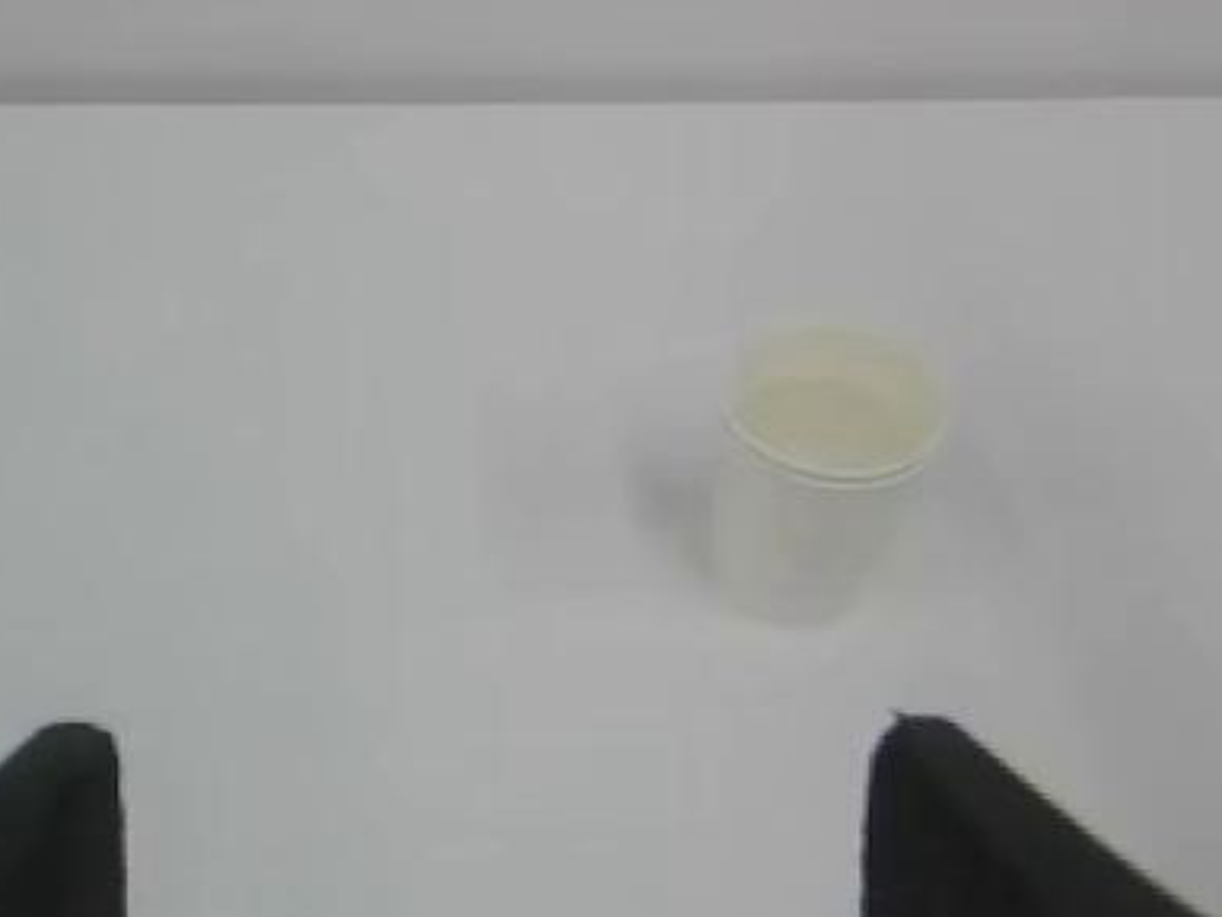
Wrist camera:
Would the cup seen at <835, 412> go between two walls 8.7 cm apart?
Yes.
